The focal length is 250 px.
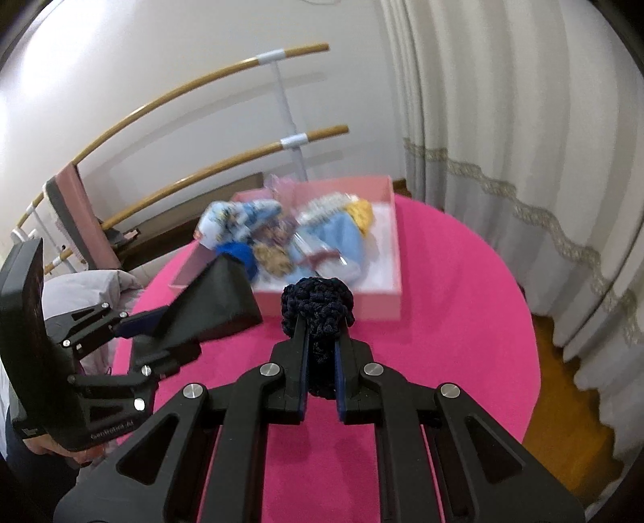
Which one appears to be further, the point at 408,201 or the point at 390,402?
the point at 408,201

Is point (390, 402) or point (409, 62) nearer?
point (390, 402)

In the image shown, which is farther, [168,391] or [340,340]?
[168,391]

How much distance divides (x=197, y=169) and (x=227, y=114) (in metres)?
0.406

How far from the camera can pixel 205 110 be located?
118.8 cm

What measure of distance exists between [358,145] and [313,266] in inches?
62.53

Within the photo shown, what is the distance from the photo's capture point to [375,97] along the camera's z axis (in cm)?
140.5

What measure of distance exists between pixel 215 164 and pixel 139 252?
0.746 meters

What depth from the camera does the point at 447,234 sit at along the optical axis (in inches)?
12.70

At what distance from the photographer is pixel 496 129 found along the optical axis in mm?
727

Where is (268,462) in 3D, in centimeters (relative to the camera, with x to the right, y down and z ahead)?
(-4.5, 18.0, 16.1)

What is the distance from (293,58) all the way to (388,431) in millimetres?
1664

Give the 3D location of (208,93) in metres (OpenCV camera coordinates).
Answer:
(-0.657, -0.981, 1.126)

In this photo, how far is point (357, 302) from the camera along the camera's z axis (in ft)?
0.769

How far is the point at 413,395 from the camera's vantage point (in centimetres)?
7.1

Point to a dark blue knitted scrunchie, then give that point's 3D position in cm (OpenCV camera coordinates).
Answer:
(318, 306), at (0.0, 2.1, 10.9)

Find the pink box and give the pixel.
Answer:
[393,225]

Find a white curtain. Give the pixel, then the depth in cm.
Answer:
(503, 121), 68.3 cm

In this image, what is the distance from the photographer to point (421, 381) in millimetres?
190

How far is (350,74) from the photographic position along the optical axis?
1.272 metres
